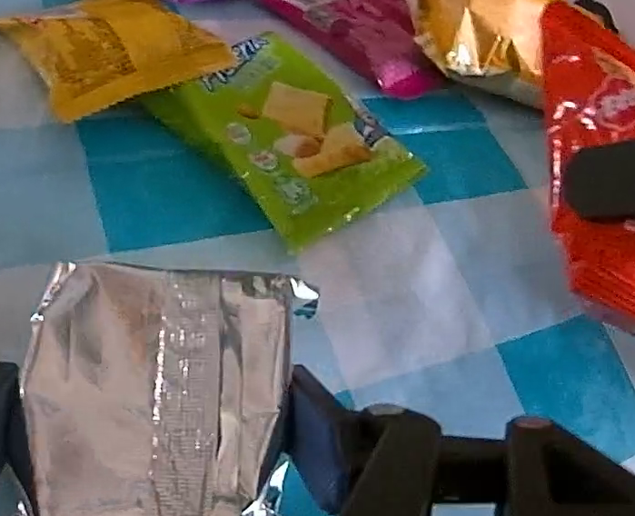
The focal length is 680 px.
| direct distance point [626, 438]–point [371, 80] (centimetres) | 17.1 |
| sensor-to-point [95, 18] distance (centimetres) | 20.9 |
| camera-to-point [195, 339] distance (centimetres) | 12.8 |
| point [371, 80] depth (from camera) (centimetres) | 27.3 |
| closer: point [323, 179] or point [449, 180] | point [323, 179] |
| point [626, 438] z distance from camera (centimetres) | 21.6 |
| camera-to-point [189, 236] distance (centimetres) | 20.1 |
